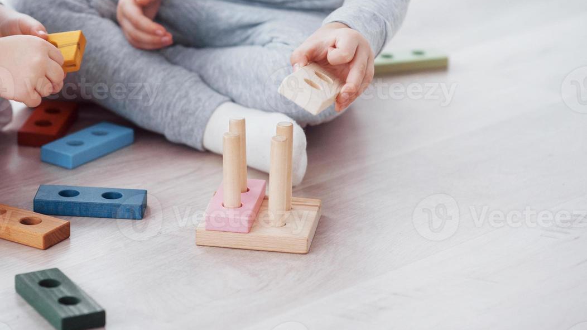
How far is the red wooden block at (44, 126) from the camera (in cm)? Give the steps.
Opposite edges: (18, 144), (77, 104)
Physical size ≈ 6.6 cm
Apparent size = √((77 - 18)² + (144 - 104)²) = 71 px
Focal length ≈ 2040 px
Depth = focal length · physical size / apparent size = 2040 · 6.6 / 71 = 189.6 cm
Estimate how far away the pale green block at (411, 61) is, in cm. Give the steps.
Opposite edges: (374, 65), (448, 58)
Physical size ≈ 7.4 cm
Apparent size = √((448 - 374)² + (65 - 58)²) = 74 px
Depth = focal length · physical size / apparent size = 2040 · 7.4 / 74 = 204.0 cm
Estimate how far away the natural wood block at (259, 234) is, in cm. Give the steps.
Opposite edges: (199, 223), (315, 231)
Physical size ≈ 9.4 cm
Apparent size = √((315 - 199)² + (231 - 223)²) = 116 px
Depth = focal length · physical size / apparent size = 2040 · 9.4 / 116 = 165.3 cm
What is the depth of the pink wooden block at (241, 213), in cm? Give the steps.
Opposite edges: (207, 206), (260, 206)
Physical size ≈ 4.3 cm
Apparent size = 260 - 207 = 53 px
Depth = focal length · physical size / apparent size = 2040 · 4.3 / 53 = 165.5 cm
